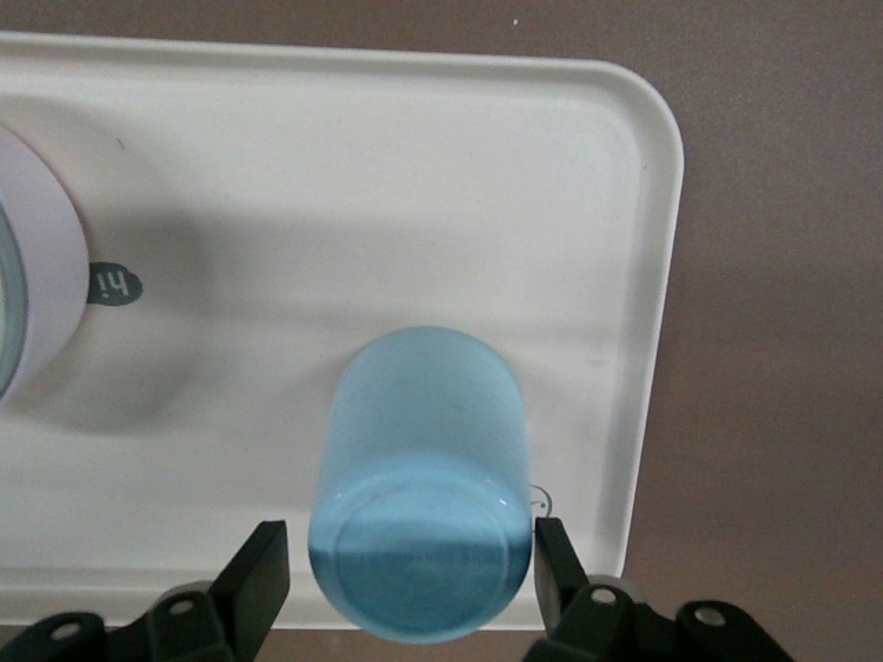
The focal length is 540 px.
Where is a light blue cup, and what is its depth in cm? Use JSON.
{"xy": [421, 520], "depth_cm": 12.8}
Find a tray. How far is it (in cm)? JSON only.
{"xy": [301, 203], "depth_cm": 18.5}
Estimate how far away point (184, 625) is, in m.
0.103
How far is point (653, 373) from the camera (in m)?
0.205
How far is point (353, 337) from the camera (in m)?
0.199
